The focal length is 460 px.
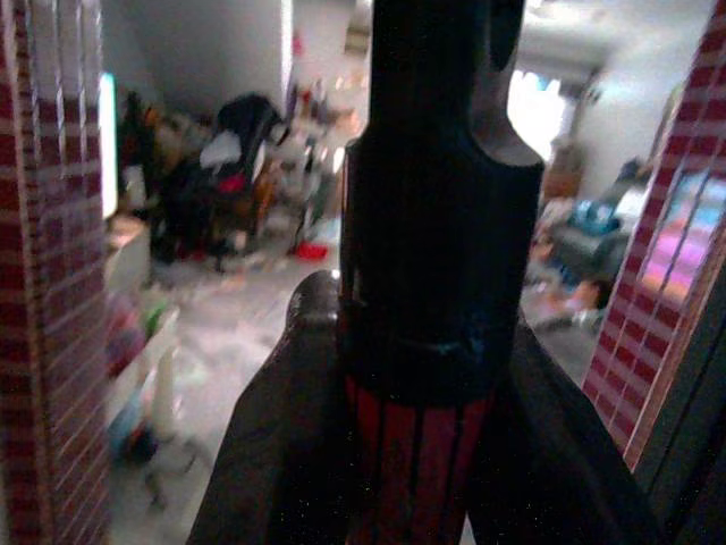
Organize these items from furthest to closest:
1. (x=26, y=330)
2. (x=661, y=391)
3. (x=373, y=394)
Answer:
1. (x=661, y=391)
2. (x=26, y=330)
3. (x=373, y=394)

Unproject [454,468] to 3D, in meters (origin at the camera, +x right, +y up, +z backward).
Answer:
(0.012, -0.027, -0.063)

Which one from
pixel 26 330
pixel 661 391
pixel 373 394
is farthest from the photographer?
pixel 661 391

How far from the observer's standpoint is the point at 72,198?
1.901 ft

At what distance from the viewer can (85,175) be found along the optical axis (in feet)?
1.99

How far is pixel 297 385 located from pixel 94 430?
821 mm

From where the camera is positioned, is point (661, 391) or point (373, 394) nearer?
point (373, 394)

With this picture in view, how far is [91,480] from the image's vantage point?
0.74 meters

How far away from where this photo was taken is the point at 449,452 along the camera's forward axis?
0.06 meters

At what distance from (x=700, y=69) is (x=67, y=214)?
2.967 ft

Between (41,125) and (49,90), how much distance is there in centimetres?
4.0

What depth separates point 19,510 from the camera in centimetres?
61.8

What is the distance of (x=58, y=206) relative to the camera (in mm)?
550

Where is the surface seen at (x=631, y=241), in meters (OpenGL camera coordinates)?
(0.452, 0.050, -0.778)

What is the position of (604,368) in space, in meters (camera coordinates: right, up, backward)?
(0.410, -0.167, -0.785)

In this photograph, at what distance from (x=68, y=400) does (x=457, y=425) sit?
0.72 metres

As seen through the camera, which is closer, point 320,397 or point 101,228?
point 320,397

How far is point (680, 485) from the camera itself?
68.7 cm

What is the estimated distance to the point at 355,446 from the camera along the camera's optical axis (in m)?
0.06

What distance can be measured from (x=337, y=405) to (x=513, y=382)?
24 millimetres

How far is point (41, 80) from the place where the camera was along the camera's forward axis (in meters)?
0.48

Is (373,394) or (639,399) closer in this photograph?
(373,394)
